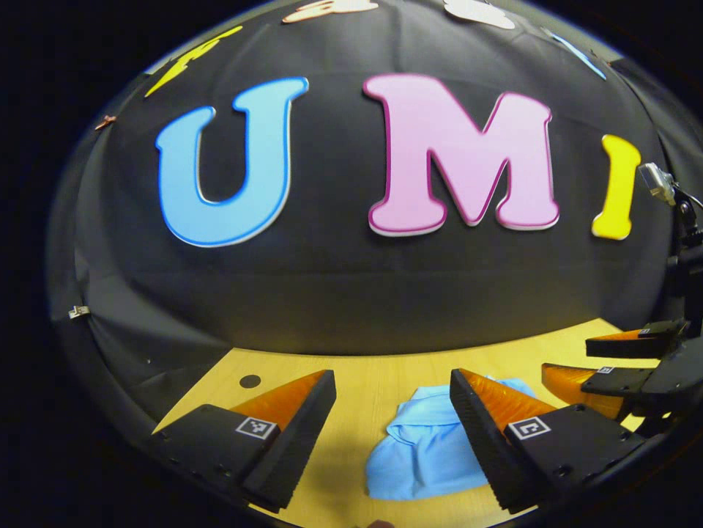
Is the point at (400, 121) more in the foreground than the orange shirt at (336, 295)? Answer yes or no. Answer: I can't find the orange shirt in this picture.
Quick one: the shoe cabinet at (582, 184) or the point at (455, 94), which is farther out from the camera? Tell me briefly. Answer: The camera can't see the shoe cabinet from here.
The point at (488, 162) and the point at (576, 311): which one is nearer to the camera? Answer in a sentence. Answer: Between the point at (488, 162) and the point at (576, 311), the one closer to the camera is the point at (488, 162).
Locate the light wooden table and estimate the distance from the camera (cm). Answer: (380, 381), 41.3cm
